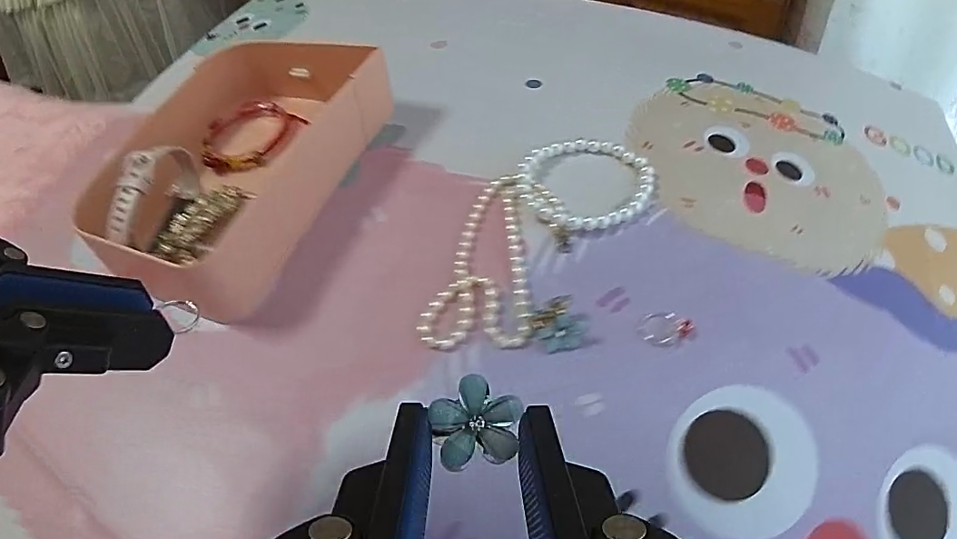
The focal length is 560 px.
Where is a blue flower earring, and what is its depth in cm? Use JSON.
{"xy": [474, 420], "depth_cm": 13.1}
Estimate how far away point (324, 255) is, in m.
0.282
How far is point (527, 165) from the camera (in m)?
0.297
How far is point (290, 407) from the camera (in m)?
0.232
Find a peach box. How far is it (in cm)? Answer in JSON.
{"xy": [348, 104], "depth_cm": 29.7}
